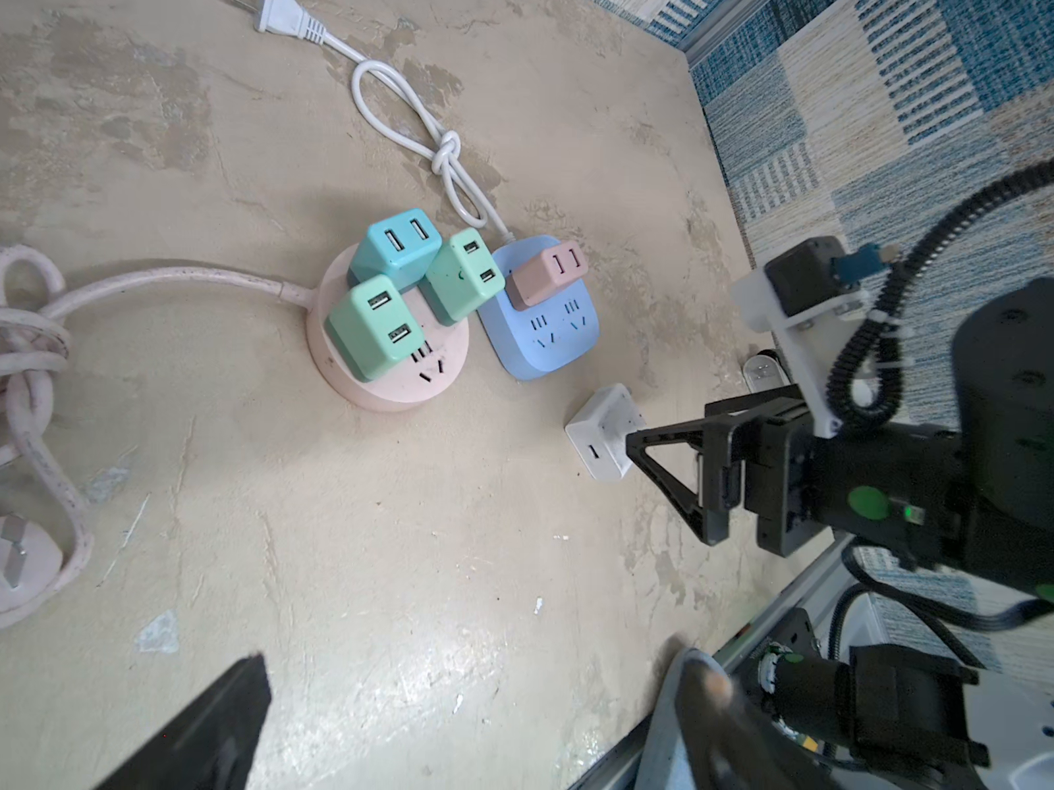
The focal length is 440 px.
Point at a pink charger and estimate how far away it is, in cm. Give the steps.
Location: (557, 267)
Edges: (509, 296), (581, 252)
Size in the image = √((581 − 509)² + (296 − 252)²) = 84 px
Actual size ≈ 5.8 cm
Depth = focal length × actual size / size in the image = 440 × 5.8 / 84 = 30.4 cm
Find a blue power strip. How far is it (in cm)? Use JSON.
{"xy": [544, 336], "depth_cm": 33.8}
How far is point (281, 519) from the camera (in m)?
0.24
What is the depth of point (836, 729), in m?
0.34
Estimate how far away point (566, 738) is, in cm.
30.6
